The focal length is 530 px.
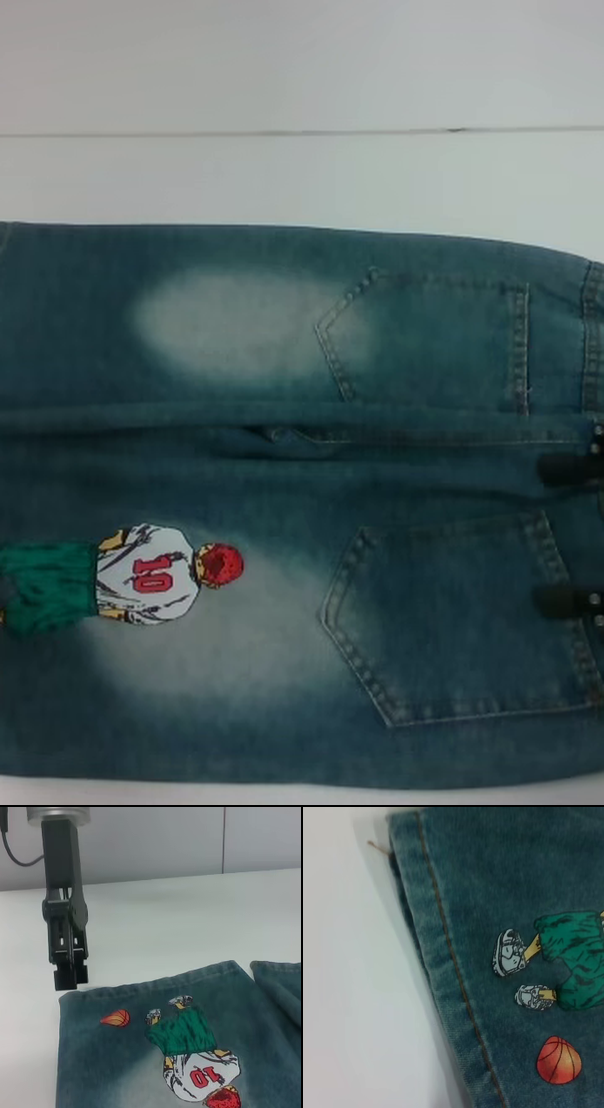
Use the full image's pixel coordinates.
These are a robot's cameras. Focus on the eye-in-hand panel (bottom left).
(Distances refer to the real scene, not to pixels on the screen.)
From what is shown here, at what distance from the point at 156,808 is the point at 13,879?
0.799ft

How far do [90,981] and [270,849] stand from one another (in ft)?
1.46

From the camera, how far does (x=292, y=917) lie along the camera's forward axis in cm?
66.9

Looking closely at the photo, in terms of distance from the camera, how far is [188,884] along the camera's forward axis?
804 millimetres

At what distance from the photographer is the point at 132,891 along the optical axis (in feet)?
2.58

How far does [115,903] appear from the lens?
745 millimetres

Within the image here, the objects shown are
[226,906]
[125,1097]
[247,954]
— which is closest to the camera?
[125,1097]

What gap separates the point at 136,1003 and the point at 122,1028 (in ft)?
0.14

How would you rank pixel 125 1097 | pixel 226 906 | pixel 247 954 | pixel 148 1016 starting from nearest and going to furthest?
1. pixel 125 1097
2. pixel 148 1016
3. pixel 247 954
4. pixel 226 906

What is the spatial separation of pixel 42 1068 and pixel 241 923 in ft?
1.11

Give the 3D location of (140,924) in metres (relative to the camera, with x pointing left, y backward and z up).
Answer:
(0.013, -0.669, 0.042)

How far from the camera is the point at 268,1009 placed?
47.3cm

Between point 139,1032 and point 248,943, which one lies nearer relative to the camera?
point 139,1032

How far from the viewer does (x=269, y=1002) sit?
48.5 centimetres

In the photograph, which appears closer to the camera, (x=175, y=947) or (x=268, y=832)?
(x=175, y=947)

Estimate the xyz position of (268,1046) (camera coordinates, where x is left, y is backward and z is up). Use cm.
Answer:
(-9.5, -42.5, -7.2)

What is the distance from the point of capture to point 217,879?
820 millimetres

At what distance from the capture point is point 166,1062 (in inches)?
16.39

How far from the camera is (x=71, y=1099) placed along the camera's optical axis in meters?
0.38

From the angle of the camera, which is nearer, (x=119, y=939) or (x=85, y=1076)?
(x=85, y=1076)

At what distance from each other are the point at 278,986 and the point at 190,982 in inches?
3.44

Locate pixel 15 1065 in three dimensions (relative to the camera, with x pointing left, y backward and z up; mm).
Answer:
(107, -424, -85)

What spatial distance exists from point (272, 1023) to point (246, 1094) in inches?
3.63
